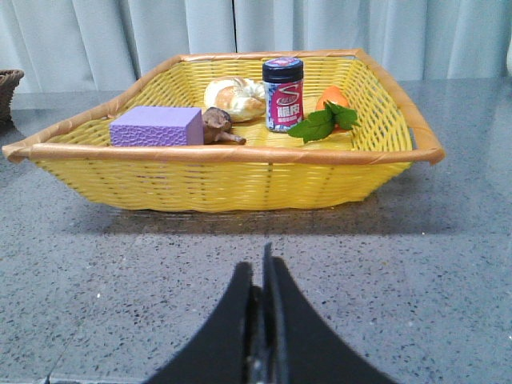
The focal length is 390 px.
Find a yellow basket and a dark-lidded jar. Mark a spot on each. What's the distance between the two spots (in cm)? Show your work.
Yellow basket: at (274, 172), depth ≈ 25.9 cm
Dark-lidded jar: at (283, 72), depth ≈ 43.8 cm
Offset across the image ≈ 11.7 cm
Depth offset = 43.8 − 25.9 = 17.9 cm
Distance = √(offset across the image² + depth offset²) = √(11.7² + 17.9²) = 21.4 cm
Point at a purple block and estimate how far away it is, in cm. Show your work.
Location: (145, 126)
Edges: (110, 126), (202, 126)
Size in the image = 202 − 110 = 92 px
Actual size ≈ 7.5 cm
Distance = focal length × actual size / size in the image = 390 × 7.5 / 92 = 31.8 cm
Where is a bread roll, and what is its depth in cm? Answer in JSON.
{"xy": [237, 95], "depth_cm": 48.8}
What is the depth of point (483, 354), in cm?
19.0
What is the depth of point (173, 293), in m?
0.240
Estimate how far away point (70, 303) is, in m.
0.237
